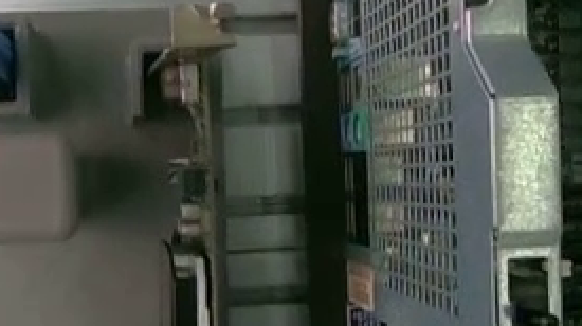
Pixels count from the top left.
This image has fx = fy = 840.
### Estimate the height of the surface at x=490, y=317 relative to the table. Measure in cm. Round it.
Around 16 centimetres.

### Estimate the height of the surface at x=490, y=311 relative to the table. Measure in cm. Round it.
Around 16 centimetres.

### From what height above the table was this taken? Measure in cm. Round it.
Around 37 centimetres.

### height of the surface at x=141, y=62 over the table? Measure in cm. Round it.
Around 4 centimetres.

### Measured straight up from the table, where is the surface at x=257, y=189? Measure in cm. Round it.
Around 0 centimetres.

